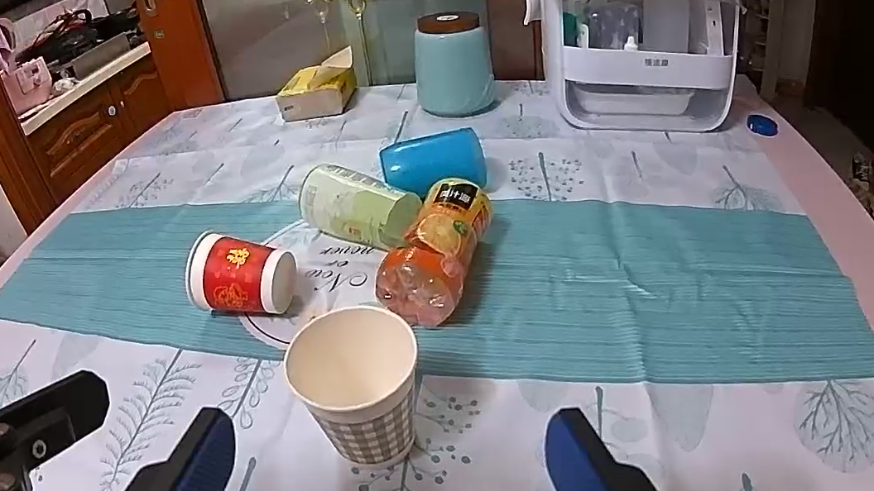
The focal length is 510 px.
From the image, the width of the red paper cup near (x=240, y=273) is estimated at 6 centimeters.
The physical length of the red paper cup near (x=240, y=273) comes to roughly 10 centimeters.
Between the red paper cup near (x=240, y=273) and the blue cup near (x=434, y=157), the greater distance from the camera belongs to the blue cup.
